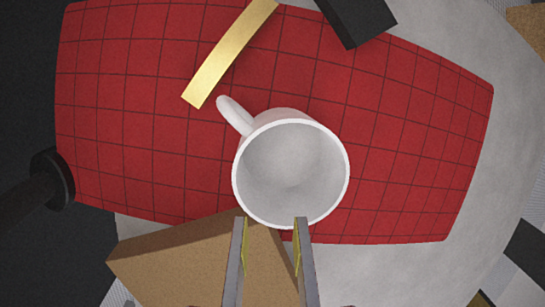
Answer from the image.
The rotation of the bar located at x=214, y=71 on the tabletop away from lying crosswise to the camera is 53 deg.
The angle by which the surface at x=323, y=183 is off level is 90 deg.
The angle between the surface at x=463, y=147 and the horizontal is 0 deg.
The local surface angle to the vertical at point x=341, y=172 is 1 deg.
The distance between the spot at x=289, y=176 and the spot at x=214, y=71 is 13 cm.
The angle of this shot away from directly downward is 17 deg.
